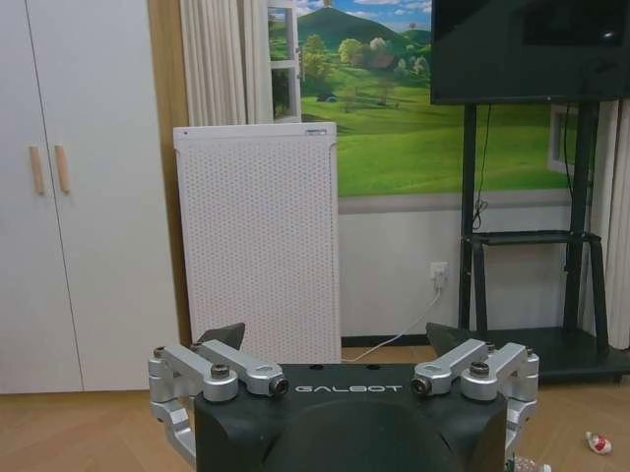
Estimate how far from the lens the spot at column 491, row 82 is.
The spot at column 491, row 82 sits about 1537 millimeters away.
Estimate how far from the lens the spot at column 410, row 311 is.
The spot at column 410, row 311 sits about 1981 millimeters away.
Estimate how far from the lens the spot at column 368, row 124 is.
The spot at column 368, row 124 sits about 1824 millimeters away.
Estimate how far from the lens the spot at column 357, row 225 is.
The spot at column 357, row 225 sits about 1909 millimeters away.
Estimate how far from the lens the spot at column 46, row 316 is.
The spot at column 46, row 316 sits about 1473 millimeters away.
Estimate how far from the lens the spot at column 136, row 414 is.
The spot at column 136, row 414 sits about 1487 millimeters away.
